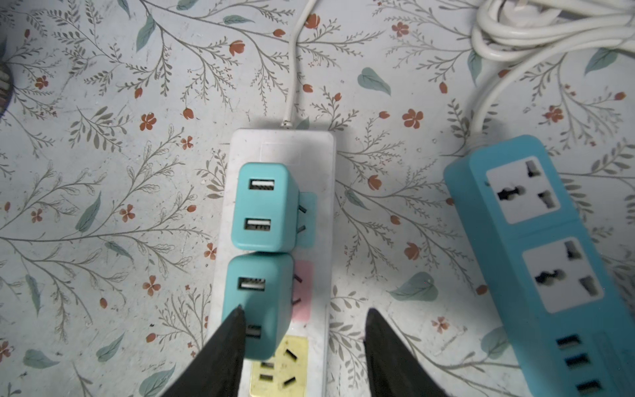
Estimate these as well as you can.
Input: What's the z-distance of the surface at (182,281) from the camera?
Output: 0.179 metres
Input: Tell me which of the surface at (550,52) and the surface at (63,126) is more distant from the lens.
Output: The surface at (63,126)
Input: Tell me if the surface at (89,34) is farther away than the surface at (561,232). Yes or no?
Output: Yes
Input: Estimate how far from the lens the surface at (383,241) is.
Output: 0.171 metres
Input: What is the distance between the camera and the surface at (58,53)?
Output: 0.230 metres
